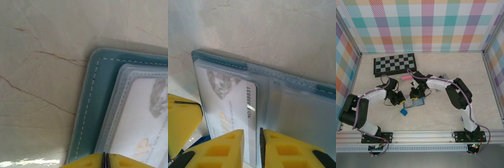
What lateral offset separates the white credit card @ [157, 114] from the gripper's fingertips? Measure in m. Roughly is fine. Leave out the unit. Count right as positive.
0.03

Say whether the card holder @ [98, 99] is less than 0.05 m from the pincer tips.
yes

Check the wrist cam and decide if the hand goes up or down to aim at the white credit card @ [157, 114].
up

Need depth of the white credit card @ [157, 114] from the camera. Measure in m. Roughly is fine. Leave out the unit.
0.10

